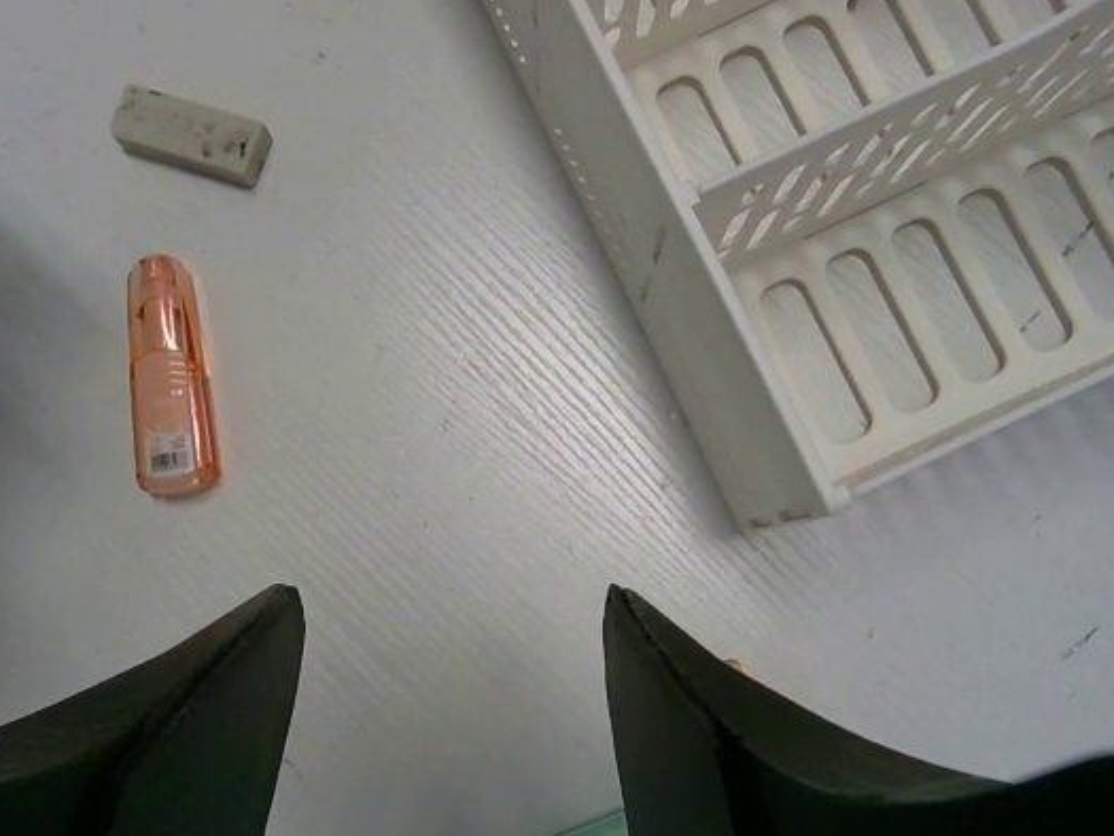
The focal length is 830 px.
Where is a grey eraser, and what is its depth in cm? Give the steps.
Position in the image: (194, 134)
Edges: (116, 114), (266, 159)
Apparent size = sqrt((266 - 116)^2 + (159 - 114)^2) = 157 px
Actual size ≈ 5.7 cm
Depth = focal length * actual size / apparent size = 830 * 5.7 / 157 = 30.1 cm
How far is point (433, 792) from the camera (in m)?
0.278
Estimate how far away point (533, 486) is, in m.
0.283
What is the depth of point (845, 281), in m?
0.277
